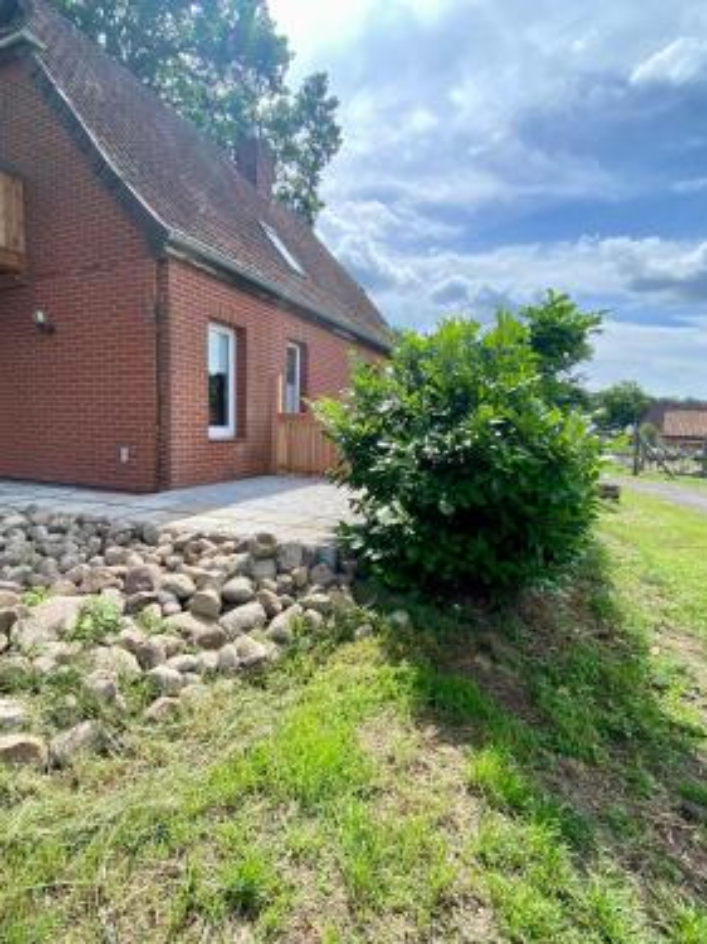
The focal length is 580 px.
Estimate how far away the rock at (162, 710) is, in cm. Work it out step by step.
Opposite edges: (143, 711), (181, 706)
True span ≈ 16.9 cm
Span in pixels = √((181 - 143)² + (711 - 706)²) = 38 px
Distance = focal length × true span / span in pixels = 580 × 16.9 / 38 = 257.9 cm
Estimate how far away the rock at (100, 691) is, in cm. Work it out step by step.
Opposite edges: (83, 688), (120, 688)
True span ≈ 16.3 cm
Span in pixels = 120 - 83 = 37 px
Distance = focal length × true span / span in pixels = 580 × 16.3 / 37 = 255.5 cm
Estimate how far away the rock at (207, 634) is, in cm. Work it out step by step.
Opposite edges: (187, 636), (226, 636)
True span ≈ 21.5 cm
Span in pixels = 226 - 187 = 39 px
Distance = focal length × true span / span in pixels = 580 × 21.5 / 39 = 319.7 cm
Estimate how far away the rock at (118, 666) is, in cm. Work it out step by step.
Opposite edges: (94, 650), (142, 673)
True span ≈ 25.7 cm
Span in pixels = √((142 - 94)² + (673 - 650)²) = 53 px
Distance = focal length × true span / span in pixels = 580 × 25.7 / 53 = 281.2 cm
